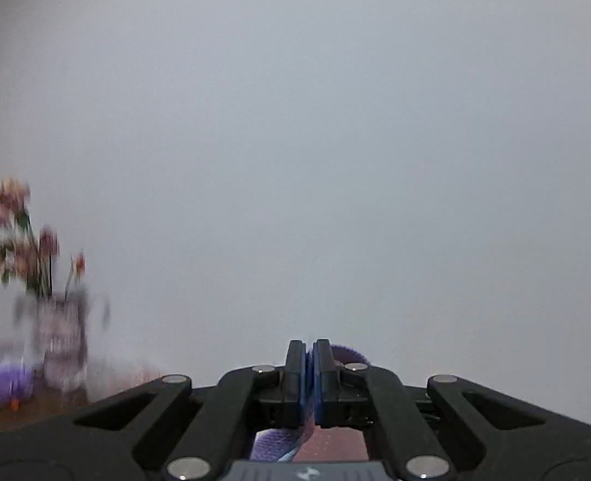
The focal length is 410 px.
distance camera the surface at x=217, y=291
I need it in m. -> 0.827
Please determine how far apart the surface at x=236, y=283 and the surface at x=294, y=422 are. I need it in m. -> 0.731
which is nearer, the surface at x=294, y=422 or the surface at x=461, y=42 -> surface at x=294, y=422
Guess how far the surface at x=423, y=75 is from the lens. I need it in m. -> 0.674
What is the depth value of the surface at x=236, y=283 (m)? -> 0.811
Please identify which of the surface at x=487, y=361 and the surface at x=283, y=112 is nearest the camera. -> surface at x=487, y=361
